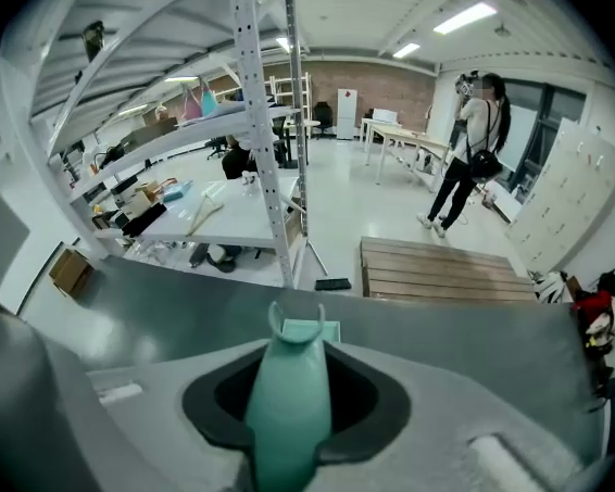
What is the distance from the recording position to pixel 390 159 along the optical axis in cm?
334.7

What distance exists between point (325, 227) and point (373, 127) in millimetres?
2074

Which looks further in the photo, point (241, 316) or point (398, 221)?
point (398, 221)

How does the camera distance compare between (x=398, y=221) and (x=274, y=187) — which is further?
(x=398, y=221)

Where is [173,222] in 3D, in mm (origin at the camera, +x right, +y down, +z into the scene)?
(-739, -145, 751)

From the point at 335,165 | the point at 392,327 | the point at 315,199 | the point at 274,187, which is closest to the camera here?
the point at 274,187

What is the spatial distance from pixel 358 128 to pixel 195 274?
557.4cm

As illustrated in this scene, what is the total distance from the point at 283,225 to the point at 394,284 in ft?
2.666

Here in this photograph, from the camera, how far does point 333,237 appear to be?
1.549m

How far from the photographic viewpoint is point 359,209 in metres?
1.882

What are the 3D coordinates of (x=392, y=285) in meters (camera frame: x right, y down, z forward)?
(0.539, 0.240, 0.957)

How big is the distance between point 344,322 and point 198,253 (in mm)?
1143

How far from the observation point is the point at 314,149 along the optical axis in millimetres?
3742

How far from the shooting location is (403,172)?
2.809m

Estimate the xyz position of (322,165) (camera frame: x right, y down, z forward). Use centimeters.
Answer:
(27.8, -149.3, 290.9)

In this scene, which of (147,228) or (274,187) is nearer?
(274,187)

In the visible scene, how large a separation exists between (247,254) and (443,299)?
1.362 metres

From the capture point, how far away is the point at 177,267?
1.049 m

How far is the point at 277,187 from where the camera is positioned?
45.9 cm

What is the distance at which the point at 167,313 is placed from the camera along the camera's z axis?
2.220 feet

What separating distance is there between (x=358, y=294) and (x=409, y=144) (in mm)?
5417

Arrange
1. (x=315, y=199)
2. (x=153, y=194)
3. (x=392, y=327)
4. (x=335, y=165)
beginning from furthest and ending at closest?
(x=335, y=165)
(x=315, y=199)
(x=153, y=194)
(x=392, y=327)

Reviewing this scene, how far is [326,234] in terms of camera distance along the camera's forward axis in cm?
158.6
